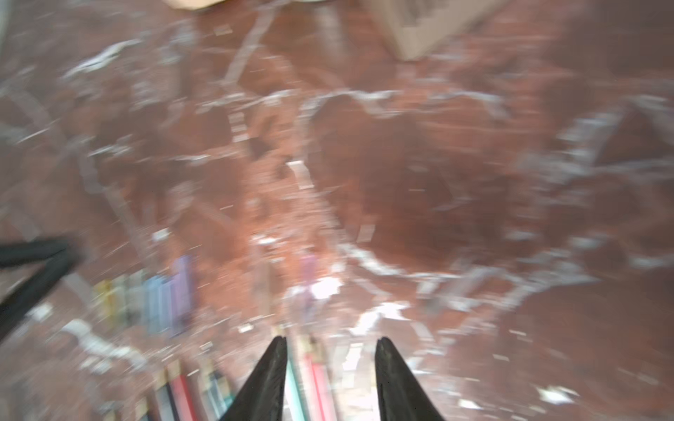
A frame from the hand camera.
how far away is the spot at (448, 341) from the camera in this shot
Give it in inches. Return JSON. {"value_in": 6.5}
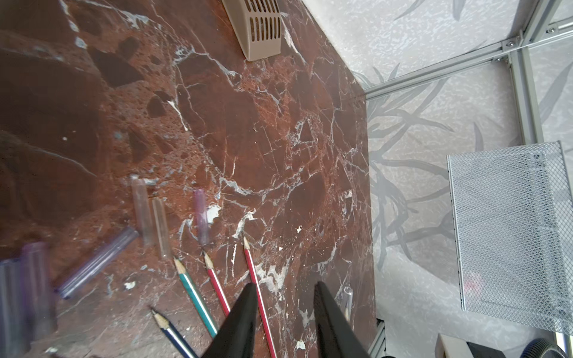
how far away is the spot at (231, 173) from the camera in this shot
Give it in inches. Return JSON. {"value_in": 8.8}
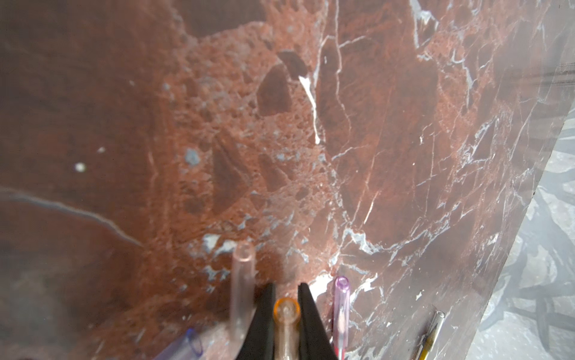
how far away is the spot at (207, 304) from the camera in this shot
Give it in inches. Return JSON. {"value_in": 3.2}
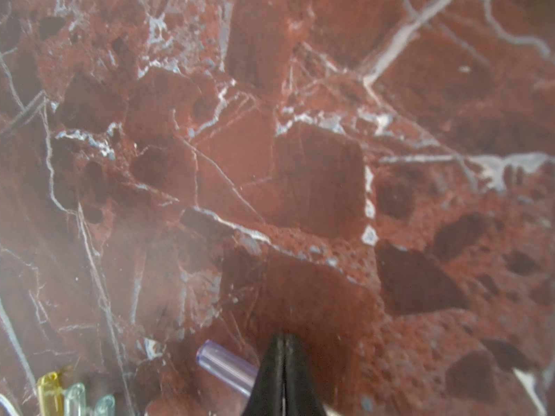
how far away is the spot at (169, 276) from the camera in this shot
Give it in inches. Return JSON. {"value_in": 4.7}
